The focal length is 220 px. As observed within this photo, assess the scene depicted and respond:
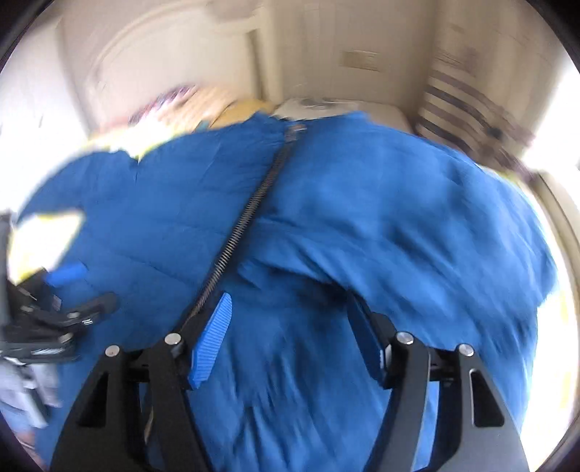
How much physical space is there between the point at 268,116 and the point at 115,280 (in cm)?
32.0

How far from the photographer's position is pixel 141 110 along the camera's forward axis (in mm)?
791

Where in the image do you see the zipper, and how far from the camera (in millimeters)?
(239, 225), 189 millimeters

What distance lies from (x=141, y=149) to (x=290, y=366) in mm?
496

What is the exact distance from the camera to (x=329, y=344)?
0.12 metres

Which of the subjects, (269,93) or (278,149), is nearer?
(278,149)

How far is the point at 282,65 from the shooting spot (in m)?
0.82

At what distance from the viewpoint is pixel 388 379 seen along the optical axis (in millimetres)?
61

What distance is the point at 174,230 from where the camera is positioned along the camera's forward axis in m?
0.20

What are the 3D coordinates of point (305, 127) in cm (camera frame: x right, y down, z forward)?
(2.1, -15.4, 28.2)

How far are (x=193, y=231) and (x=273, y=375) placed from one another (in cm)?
14.1

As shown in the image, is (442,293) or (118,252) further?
(118,252)

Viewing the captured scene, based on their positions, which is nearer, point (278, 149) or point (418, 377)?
point (418, 377)

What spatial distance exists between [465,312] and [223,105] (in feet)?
3.63

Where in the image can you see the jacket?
(363, 225)

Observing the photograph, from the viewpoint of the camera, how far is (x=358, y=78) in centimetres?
78.0

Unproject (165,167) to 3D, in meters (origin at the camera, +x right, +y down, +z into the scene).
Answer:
(-0.179, -0.106, 0.278)

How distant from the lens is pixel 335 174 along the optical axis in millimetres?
154

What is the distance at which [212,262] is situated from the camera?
16.5 centimetres
